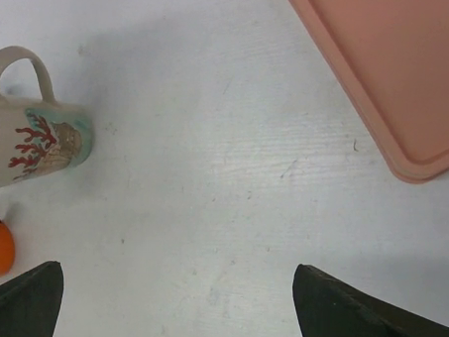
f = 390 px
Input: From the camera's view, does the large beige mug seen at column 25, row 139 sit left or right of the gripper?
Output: left
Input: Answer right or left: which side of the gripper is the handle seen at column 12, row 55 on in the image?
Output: left
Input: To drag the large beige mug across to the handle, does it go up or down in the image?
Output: up
